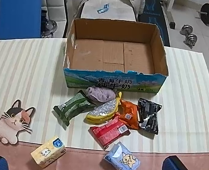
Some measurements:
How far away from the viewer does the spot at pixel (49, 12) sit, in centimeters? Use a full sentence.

Along the camera's viewing axis, the spot at pixel (49, 12) is 116.3 cm out.

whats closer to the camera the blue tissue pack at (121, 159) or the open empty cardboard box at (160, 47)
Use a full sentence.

The blue tissue pack at (121, 159) and the open empty cardboard box at (160, 47) differ in depth, and the closer of them is the blue tissue pack.

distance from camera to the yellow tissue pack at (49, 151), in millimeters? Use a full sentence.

The yellow tissue pack at (49, 151) has a depth from the camera of 435 mm.

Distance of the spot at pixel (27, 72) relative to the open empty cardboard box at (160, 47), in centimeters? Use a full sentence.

The segment joining the open empty cardboard box at (160, 47) and the spot at pixel (27, 72) has a length of 48.1 cm.

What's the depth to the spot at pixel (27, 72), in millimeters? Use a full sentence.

The spot at pixel (27, 72) is at a depth of 643 mm.

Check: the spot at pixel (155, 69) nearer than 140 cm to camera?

yes

